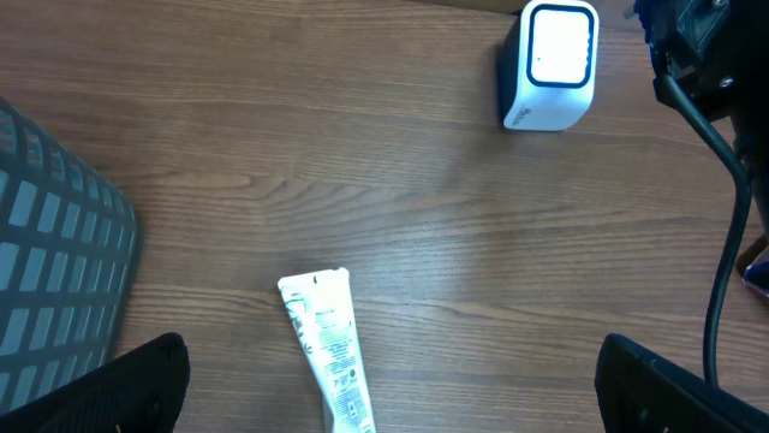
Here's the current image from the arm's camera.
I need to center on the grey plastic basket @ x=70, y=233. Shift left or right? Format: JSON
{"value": "left"}
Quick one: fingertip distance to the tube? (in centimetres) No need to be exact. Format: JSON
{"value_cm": 30}
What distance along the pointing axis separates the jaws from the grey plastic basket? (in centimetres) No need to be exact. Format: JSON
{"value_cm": 16}
